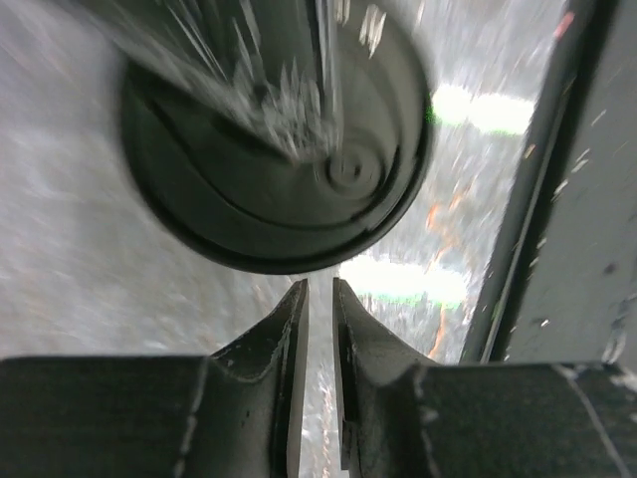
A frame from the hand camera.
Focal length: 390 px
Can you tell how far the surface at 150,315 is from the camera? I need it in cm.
21.8 cm
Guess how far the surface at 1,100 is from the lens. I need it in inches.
7.4 in
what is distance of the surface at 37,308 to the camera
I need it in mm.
213 mm
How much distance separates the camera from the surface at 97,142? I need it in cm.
19.5 cm
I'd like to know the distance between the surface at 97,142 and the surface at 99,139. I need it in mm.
2 mm
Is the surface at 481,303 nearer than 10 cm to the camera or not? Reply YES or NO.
NO
